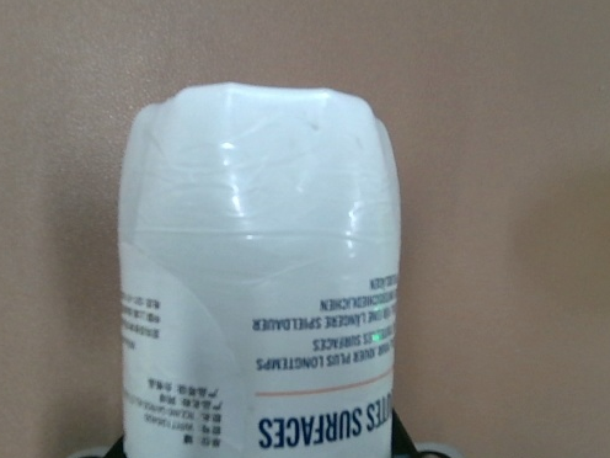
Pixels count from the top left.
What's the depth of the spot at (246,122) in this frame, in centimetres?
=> approx. 9.9 cm
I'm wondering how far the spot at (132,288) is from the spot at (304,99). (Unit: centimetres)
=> approx. 5.5 cm
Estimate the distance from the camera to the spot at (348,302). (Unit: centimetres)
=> approx. 10.1 cm
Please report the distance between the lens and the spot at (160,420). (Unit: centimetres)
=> approx. 9.8 cm
